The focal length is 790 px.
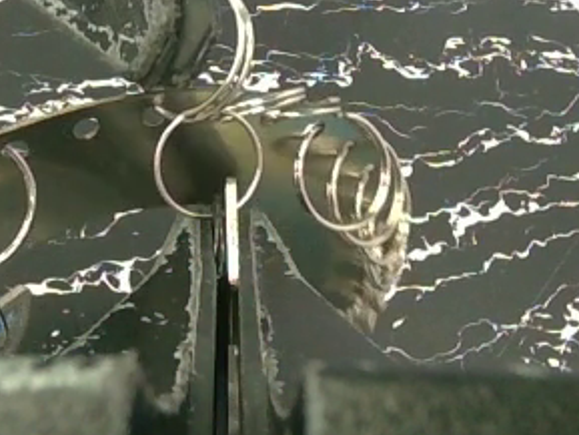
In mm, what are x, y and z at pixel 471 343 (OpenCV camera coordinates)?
(116, 79, 524)

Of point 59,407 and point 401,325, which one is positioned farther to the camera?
point 401,325

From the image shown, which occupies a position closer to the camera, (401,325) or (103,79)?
(401,325)

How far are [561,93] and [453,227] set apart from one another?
23.1cm

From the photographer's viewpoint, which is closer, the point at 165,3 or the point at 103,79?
the point at 165,3

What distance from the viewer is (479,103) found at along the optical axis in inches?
26.95

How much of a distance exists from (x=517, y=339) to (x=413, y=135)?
0.18 m

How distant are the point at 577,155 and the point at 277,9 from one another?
0.29m

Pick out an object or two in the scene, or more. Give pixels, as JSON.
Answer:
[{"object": "small ring", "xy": [211, 161]}, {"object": "keyring", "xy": [245, 47]}]

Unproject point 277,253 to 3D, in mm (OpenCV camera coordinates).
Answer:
(-2, 5, 117)

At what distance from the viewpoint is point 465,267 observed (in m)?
0.56

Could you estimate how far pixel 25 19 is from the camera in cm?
58.6

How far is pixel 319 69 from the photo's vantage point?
2.131 ft

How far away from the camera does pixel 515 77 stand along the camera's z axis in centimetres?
72.5

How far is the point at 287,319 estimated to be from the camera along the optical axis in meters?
0.09

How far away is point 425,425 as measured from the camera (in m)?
0.04

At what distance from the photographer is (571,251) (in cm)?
60.4

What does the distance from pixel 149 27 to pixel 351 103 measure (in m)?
0.53
